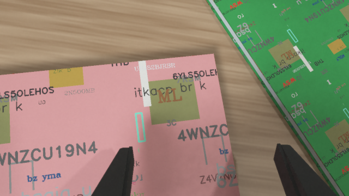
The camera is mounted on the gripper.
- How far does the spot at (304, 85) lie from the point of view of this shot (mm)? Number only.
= 194
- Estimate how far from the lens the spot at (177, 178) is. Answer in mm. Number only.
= 171
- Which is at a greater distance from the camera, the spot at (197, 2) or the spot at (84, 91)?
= spot at (197, 2)
